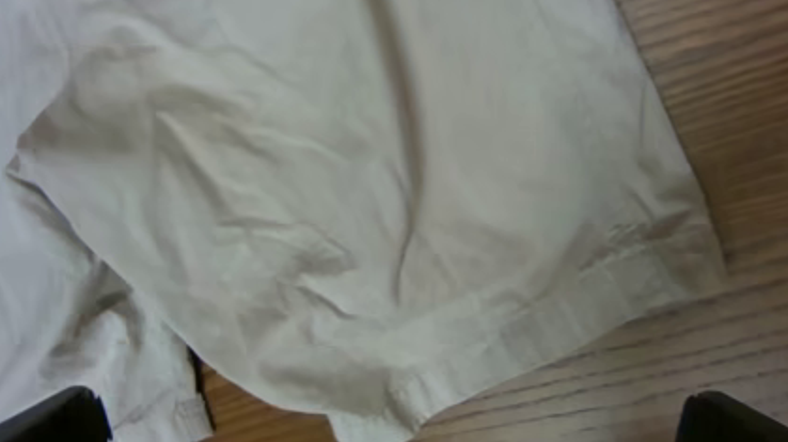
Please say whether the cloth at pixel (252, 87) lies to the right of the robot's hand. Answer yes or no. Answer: No
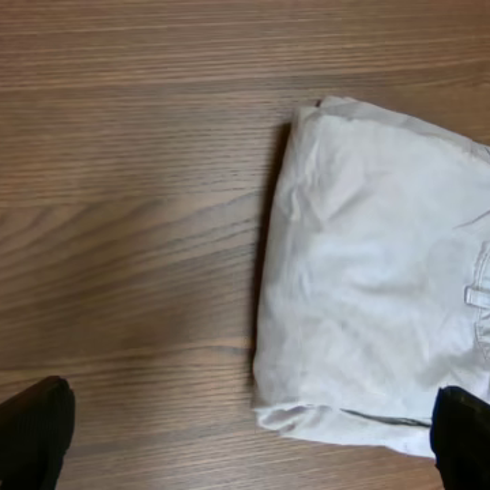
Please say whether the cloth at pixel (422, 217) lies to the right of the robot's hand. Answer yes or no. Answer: Yes
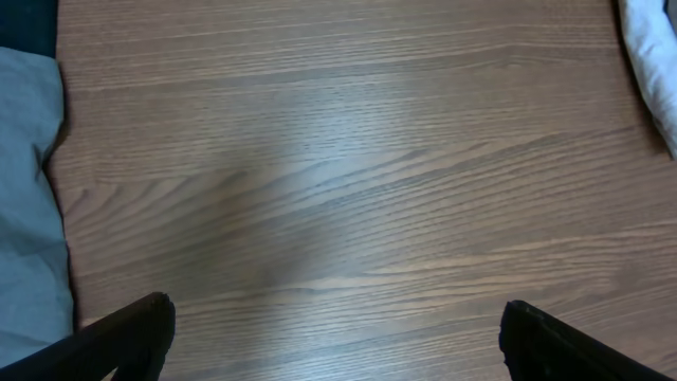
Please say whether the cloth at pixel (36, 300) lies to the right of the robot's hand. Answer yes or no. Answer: No
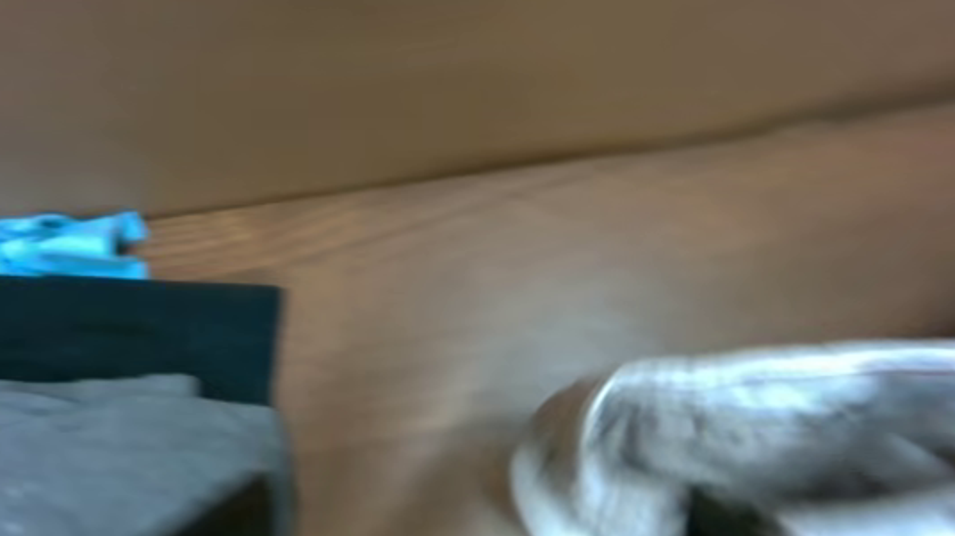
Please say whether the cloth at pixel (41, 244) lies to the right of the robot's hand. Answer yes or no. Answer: No
